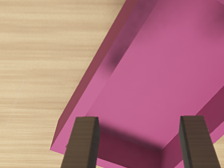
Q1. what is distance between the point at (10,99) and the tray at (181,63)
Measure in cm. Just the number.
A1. 9.8

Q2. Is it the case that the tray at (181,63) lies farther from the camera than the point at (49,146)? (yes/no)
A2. No

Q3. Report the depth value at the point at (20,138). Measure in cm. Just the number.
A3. 18.8

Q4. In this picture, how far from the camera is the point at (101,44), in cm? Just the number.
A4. 13.9

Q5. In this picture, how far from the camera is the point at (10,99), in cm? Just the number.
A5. 16.7

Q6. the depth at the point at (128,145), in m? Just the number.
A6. 0.177

